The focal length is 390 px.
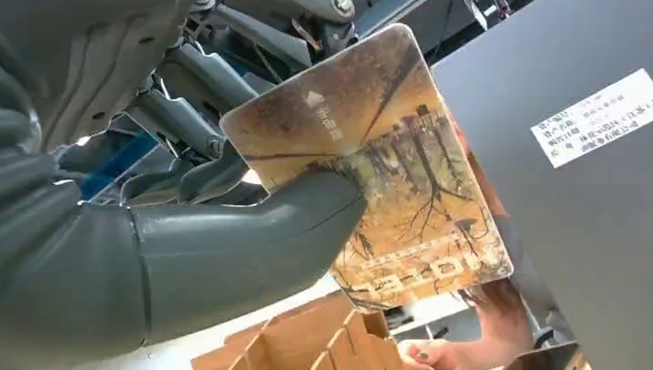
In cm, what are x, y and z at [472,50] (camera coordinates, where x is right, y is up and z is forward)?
(9.6, 8.8, 25.6)

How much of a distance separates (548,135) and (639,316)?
0.11 m

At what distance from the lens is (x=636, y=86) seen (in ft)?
0.69

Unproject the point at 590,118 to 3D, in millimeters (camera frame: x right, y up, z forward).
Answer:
(153, 39, 221)

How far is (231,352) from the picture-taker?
1.166ft

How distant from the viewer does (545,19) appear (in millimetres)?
232

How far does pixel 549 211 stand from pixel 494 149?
1.98 inches

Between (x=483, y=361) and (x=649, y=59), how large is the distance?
44.7cm

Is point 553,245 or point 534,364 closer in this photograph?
point 553,245

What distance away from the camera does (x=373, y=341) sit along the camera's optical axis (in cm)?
28.0

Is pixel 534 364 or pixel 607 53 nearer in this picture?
pixel 607 53

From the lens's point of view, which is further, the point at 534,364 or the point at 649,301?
the point at 534,364

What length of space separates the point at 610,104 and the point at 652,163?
0.04 meters

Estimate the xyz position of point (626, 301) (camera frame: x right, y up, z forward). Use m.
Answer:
(0.171, -0.066, 0.216)

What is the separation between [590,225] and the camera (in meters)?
0.22

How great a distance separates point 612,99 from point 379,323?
212mm

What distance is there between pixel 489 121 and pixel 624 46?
0.262 feet

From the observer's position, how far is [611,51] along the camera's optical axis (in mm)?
215

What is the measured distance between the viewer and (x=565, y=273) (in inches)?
9.13

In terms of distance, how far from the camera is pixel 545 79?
23.3 centimetres

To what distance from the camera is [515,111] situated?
0.24 meters
